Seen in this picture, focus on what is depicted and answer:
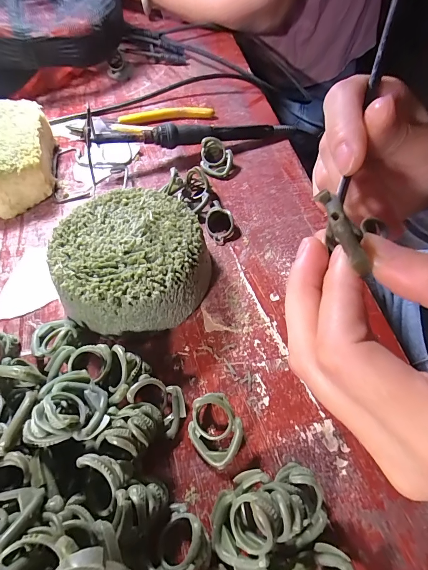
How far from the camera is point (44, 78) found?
1.242 feet

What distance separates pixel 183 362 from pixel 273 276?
0.094m

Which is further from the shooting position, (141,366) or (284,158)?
(284,158)

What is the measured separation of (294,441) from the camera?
0.185 m

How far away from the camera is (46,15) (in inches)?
14.47

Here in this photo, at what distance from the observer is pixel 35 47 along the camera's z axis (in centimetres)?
33.5

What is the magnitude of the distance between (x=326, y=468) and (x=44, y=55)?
0.454 metres

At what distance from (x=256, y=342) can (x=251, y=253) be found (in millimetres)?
77

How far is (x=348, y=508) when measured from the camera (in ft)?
0.550

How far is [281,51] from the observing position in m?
0.565

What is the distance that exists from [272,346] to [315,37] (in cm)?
61.3

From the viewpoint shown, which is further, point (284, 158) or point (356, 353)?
point (284, 158)

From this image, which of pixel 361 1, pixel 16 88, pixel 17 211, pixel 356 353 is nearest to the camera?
pixel 356 353

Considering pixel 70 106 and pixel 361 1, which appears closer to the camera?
pixel 70 106

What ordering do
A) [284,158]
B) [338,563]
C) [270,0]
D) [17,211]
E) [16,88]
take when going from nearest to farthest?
[338,563]
[17,211]
[284,158]
[16,88]
[270,0]

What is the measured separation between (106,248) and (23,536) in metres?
0.146

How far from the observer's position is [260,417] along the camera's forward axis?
192mm

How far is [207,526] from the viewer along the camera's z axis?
0.538ft

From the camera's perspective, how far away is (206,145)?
311mm

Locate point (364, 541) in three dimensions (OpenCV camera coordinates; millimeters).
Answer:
(75, 127, 160)

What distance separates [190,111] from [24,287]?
0.846 feet

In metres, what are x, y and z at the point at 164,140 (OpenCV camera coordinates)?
(-0.047, -0.136, 0.303)

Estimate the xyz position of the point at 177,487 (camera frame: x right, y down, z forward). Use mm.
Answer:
(-20, 109, 174)
